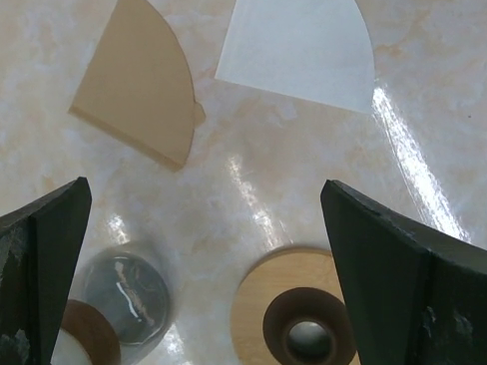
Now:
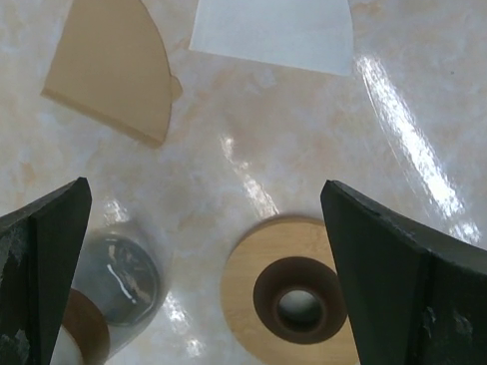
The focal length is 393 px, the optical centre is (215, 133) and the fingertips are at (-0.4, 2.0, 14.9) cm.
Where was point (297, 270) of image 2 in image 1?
[309, 301]
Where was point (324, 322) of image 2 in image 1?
[334, 354]
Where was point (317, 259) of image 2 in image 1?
[328, 291]
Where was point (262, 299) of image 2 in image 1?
[272, 328]
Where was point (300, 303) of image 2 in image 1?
[310, 335]
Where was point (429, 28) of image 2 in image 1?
[448, 72]
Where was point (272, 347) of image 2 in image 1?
out of view
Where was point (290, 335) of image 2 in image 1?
out of view
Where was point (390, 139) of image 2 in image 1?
[406, 177]
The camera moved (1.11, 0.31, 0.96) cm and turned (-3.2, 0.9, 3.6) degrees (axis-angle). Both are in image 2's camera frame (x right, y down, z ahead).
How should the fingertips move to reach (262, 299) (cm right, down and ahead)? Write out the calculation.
Match in image 1: (272, 328)
Lens distortion: small
Without the rotation = (272, 328) rotated by (3.2, -0.9, -3.6) degrees = (275, 297)
Disparity in x = 275 - 262 = 13 px
Pixels from centre = 275 - 215 = 60 px
Depth = (focal length * move right - pixels from centre * move ahead) / disparity = (393 * 1.11 - 60 * 0.96) / 13 = (436.23 - 57.6) / 13 = 378.63 / 13 = 29.1 cm
Right of the camera ≈ 3.6 cm
Down from the camera ≈ 12.4 cm
From the fingertips = (right, down, depth) - fingertips = (3.6, 12.4, 29.1) - (-0.4, 2.0, 14.9) = (4.0, 10.4, 14.2) cm
Between the fingers? no
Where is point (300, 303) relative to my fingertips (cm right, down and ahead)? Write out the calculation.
Match in image 1: (310, 335)
Lens distortion: small, but the shift is too small to rely on once the turn is undone
Depth ≈ 28.8 cm
Right of the camera ≈ 6.3 cm
Down from the camera ≈ 12.6 cm
From the fingertips = (right, down, depth) - fingertips = (6.3, 12.6, 28.8) - (-0.4, 2.0, 14.9) = (6.7, 10.6, 13.9) cm
Between the fingers? no
